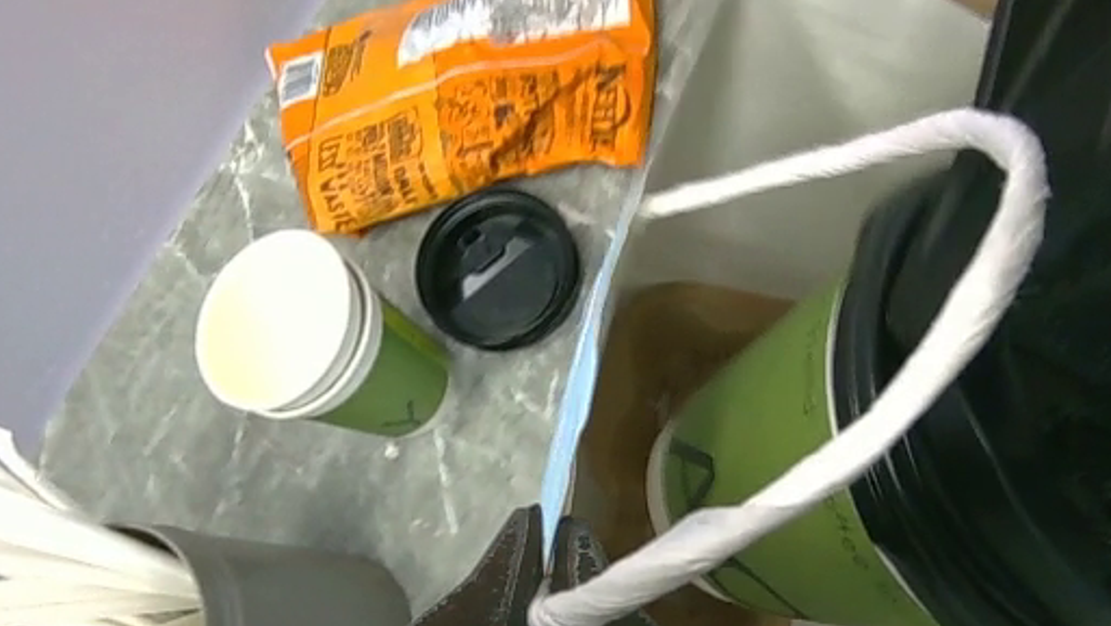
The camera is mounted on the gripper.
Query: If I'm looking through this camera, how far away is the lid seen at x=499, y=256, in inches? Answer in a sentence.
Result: The camera is separated from the lid seen at x=499, y=256 by 19 in.
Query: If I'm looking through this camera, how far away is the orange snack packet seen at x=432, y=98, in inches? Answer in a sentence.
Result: The camera is separated from the orange snack packet seen at x=432, y=98 by 20 in.
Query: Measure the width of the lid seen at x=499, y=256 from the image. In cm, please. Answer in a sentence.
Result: The physical width of the lid seen at x=499, y=256 comes out to 10 cm.
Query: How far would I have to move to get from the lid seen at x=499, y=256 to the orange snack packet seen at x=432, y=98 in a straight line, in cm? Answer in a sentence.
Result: From the lid seen at x=499, y=256 to the orange snack packet seen at x=432, y=98 it is 11 cm.
